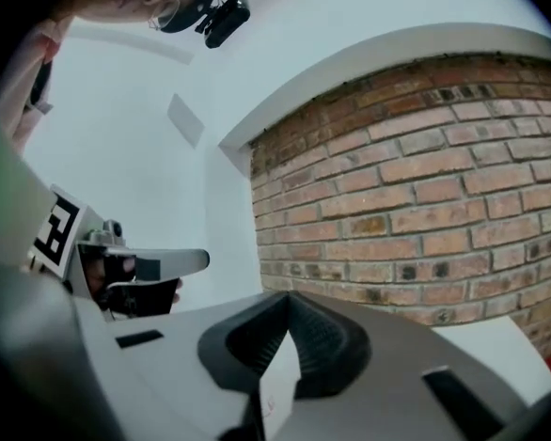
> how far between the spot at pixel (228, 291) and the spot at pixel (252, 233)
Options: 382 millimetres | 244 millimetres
244 millimetres
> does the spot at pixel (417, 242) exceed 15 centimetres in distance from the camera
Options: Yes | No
Yes
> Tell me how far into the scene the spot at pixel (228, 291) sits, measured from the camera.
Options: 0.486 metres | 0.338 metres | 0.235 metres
0.486 metres
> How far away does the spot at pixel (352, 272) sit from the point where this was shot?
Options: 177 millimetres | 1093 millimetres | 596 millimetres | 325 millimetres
325 millimetres
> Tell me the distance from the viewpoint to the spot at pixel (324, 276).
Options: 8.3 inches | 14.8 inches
14.8 inches
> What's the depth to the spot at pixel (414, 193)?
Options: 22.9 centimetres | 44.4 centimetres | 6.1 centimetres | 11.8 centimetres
22.9 centimetres
